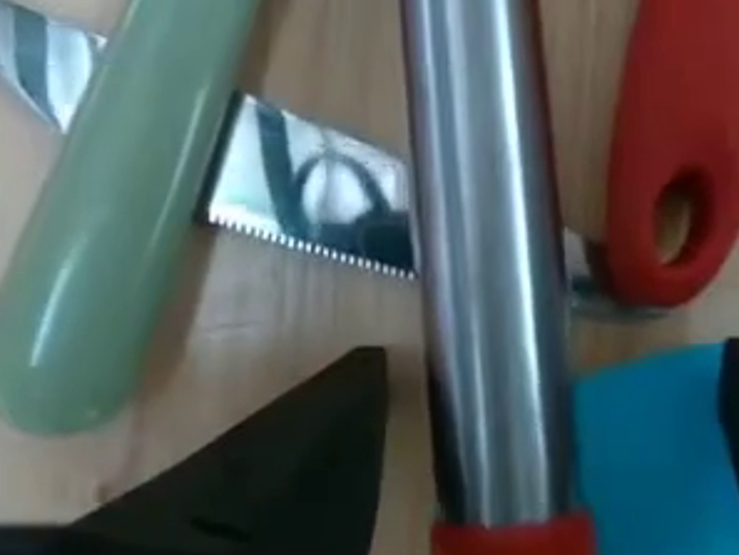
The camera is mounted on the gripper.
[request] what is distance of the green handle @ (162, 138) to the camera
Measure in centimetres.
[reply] 11.0 cm
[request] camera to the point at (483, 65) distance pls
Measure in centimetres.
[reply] 8.9 cm
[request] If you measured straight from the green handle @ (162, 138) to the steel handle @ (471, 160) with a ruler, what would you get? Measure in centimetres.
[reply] 4.3 cm
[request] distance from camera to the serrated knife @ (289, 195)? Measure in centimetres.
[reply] 11.1 cm
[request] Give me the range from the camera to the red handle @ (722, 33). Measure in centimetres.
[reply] 9.6 cm
